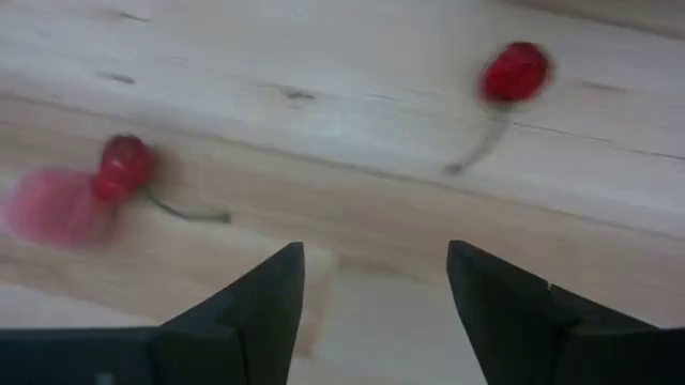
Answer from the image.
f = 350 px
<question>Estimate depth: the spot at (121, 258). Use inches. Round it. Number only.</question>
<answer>6</answer>
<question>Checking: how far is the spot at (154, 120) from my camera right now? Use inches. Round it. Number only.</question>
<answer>6</answer>
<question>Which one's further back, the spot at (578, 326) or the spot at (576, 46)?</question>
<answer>spot at (576, 46)</answer>
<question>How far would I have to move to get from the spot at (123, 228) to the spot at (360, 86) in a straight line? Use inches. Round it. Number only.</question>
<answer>4</answer>
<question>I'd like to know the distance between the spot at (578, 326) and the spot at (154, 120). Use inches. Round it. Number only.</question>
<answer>6</answer>
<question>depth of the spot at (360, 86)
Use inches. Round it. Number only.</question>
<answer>6</answer>
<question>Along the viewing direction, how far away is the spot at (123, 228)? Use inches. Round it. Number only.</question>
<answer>6</answer>
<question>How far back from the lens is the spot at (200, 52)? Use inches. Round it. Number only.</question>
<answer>6</answer>
